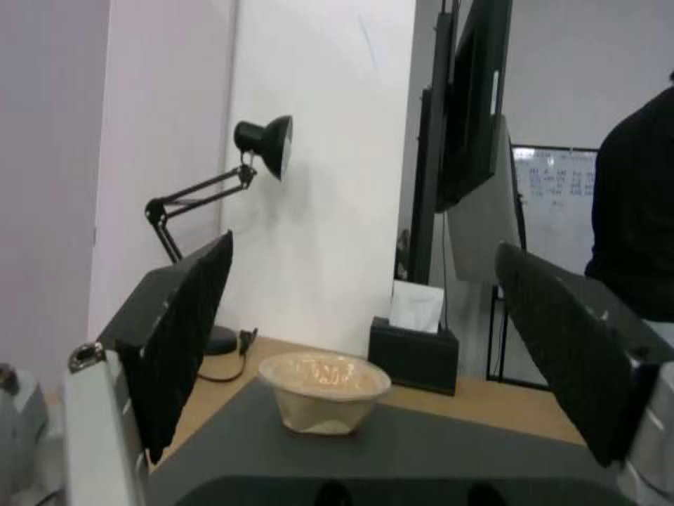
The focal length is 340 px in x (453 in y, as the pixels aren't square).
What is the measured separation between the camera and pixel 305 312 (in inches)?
38.62

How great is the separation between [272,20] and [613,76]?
9.861 ft

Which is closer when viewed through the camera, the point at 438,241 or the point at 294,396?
the point at 294,396

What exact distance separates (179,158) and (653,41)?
354.2 cm

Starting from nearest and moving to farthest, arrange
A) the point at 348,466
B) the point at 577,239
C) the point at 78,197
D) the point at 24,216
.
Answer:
the point at 348,466 → the point at 24,216 → the point at 78,197 → the point at 577,239

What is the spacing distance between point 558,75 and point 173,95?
3003 mm

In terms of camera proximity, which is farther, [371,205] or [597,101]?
[597,101]

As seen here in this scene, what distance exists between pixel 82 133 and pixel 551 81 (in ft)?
10.48

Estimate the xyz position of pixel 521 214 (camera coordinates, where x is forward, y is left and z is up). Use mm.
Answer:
(1942, -1065, 170)

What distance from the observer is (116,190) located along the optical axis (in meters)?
1.04

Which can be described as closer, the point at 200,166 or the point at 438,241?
the point at 200,166

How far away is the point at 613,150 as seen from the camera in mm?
1224

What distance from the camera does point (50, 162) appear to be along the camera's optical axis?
89.5 centimetres

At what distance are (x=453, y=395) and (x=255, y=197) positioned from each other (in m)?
0.66

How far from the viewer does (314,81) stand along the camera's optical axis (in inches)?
38.71

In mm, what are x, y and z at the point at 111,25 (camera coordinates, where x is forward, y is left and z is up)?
(1046, 685, 527)

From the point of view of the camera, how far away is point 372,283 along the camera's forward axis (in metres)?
0.95

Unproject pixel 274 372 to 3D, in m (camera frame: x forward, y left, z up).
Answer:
(0.550, 0.098, -0.142)

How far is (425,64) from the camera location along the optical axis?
9.951 ft

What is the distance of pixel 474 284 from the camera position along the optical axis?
2.94m

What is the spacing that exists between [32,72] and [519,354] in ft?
10.12

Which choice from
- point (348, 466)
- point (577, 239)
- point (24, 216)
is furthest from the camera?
point (577, 239)

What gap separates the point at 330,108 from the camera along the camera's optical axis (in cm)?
97.6
